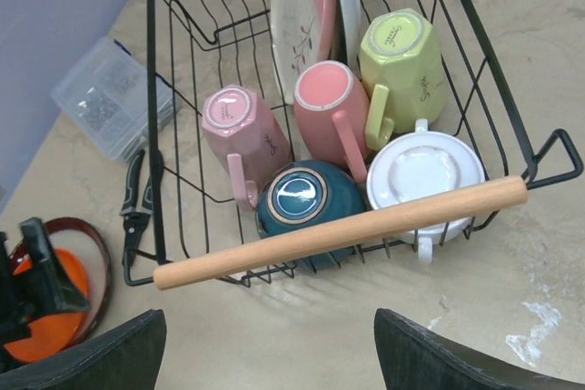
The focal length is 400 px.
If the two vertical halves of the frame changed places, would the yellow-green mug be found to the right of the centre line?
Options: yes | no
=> no
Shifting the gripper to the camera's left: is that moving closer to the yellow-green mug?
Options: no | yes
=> no
